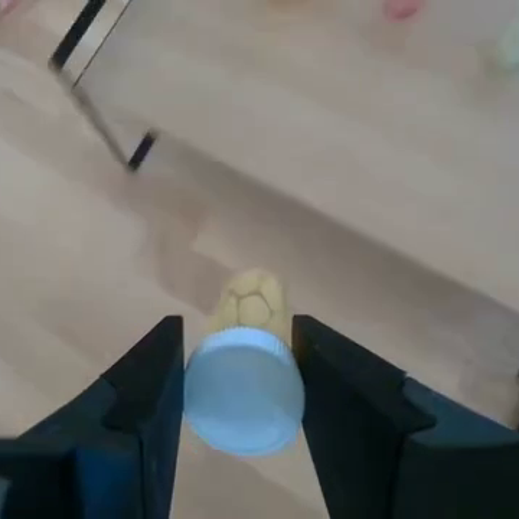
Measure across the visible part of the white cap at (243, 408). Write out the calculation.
True size ≈ 2.7 cm
Edge pixels: (243, 327), (243, 454)
Size in pixels = 454 - 327 = 127 px
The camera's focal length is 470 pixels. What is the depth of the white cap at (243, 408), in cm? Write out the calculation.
Distance from the camera = focal length · true size / size in pixels = 470 · 2.7 / 127 = 10.0 cm
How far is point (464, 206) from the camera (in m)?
0.272
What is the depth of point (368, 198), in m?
0.282
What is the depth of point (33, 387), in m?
0.445
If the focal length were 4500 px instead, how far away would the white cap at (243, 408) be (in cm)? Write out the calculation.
Distance from the camera = focal length · true size / size in pixels = 4500 · 2.7 / 127 = 95.7 cm
